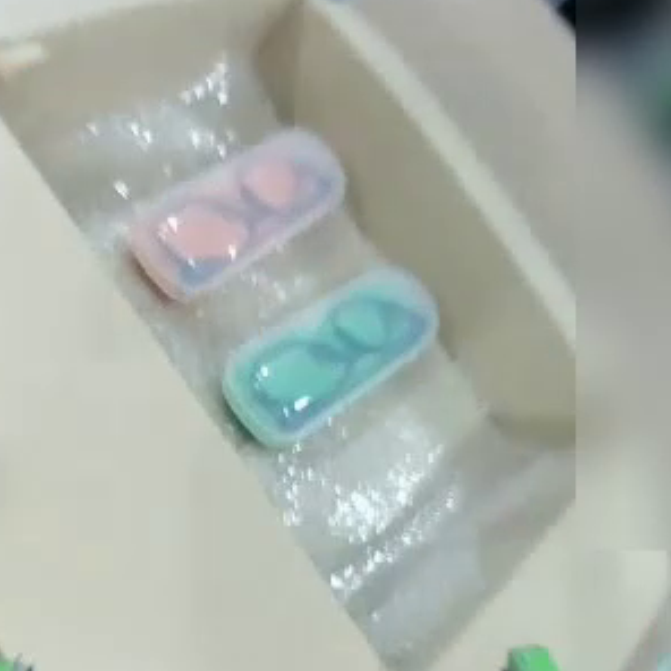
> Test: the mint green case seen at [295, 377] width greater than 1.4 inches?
Yes.
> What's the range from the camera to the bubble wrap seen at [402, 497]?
Approx. 19.8 inches.
